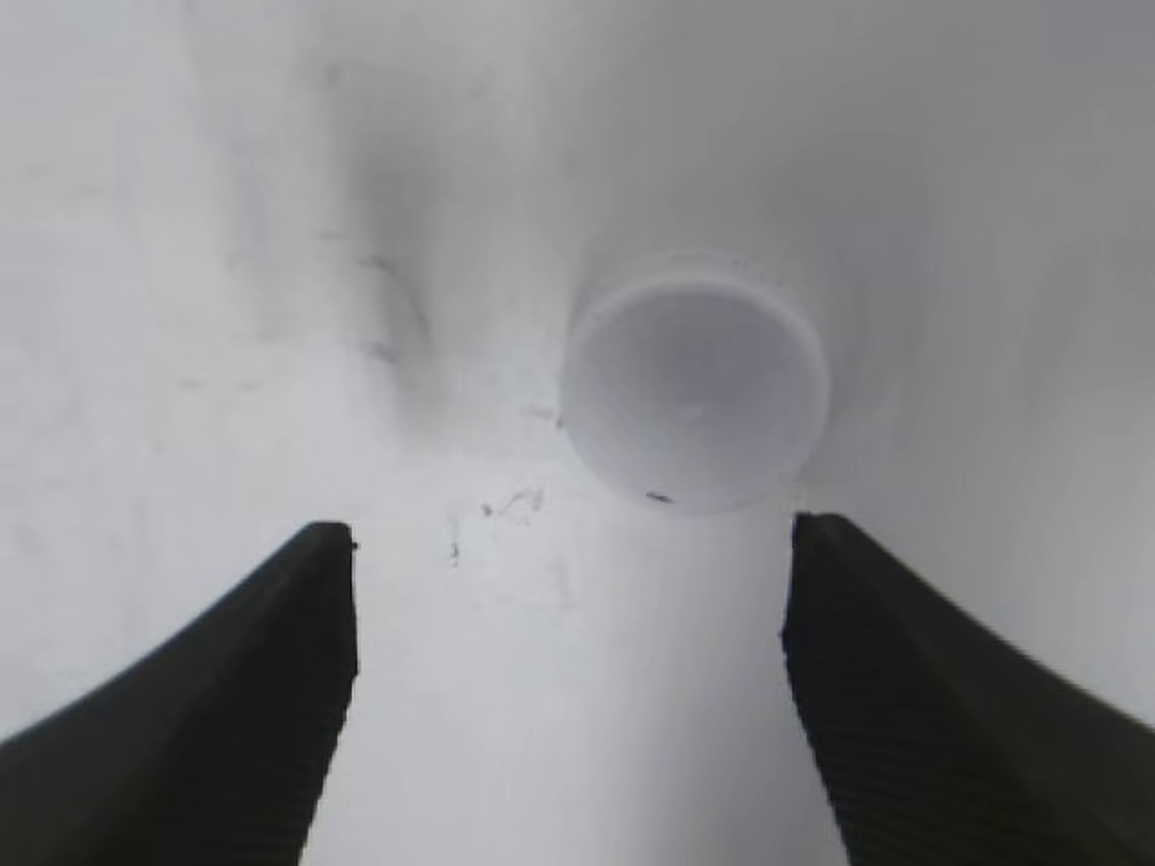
Q1. how wide would u say the white cap is
(in mm) Leave out the unit.
A1. 38

Q2. how far away is the white cap from the camera in this shot
(in mm) Leave out the unit.
A2. 128

